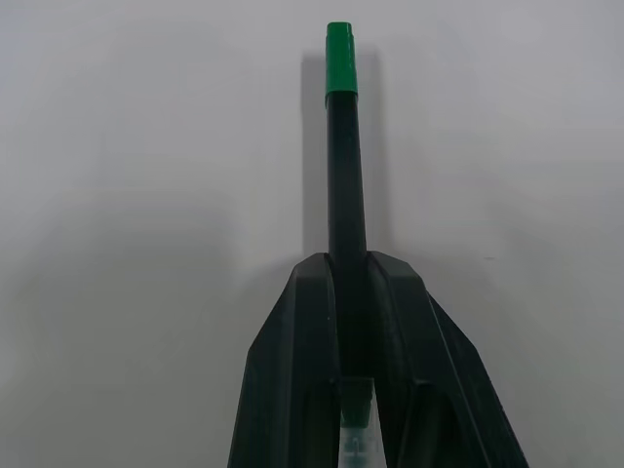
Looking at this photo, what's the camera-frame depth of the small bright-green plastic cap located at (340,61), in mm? 110 millimetres
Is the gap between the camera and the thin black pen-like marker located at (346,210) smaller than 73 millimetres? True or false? false
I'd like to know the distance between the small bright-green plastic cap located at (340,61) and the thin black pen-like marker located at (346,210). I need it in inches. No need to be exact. 2 inches
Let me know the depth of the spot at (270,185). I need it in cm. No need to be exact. 12 centimetres
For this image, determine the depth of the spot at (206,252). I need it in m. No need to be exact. 0.11 metres
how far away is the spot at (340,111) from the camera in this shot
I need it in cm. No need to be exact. 10 centimetres
